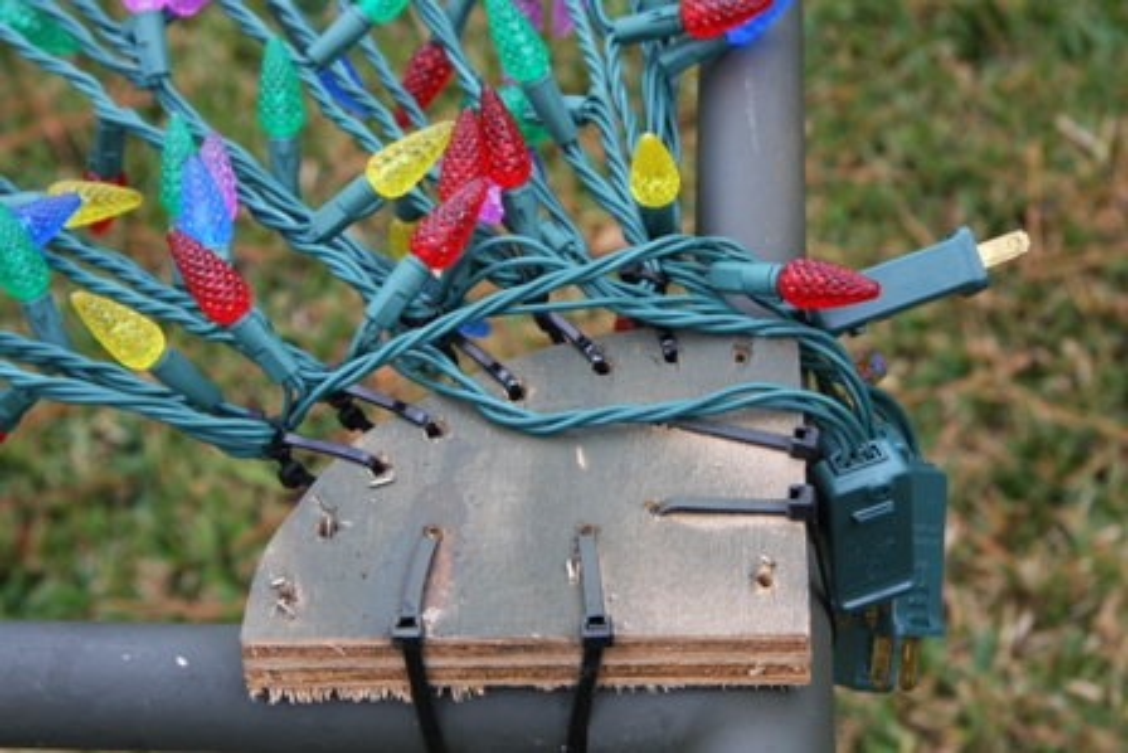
Operator: How far does the red light bulb @ column 502, row 142 lie from the point of view of this shot?
A: 27 centimetres B: 60 centimetres
Robot: B
Operator: Distance of the light bulb @ column 824, row 285 relative to the plywood board @ column 535, row 542?
A: 4 centimetres B: 6 centimetres C: 10 centimetres
Robot: C
Operator: what is distance of the surface at column 401, row 532 to the camera
A: 57 centimetres B: 99 centimetres
Robot: A
Operator: From this vantage point, how far off is the electrical plug @ column 925, row 278?
A: 59 centimetres B: 33 centimetres
Robot: A
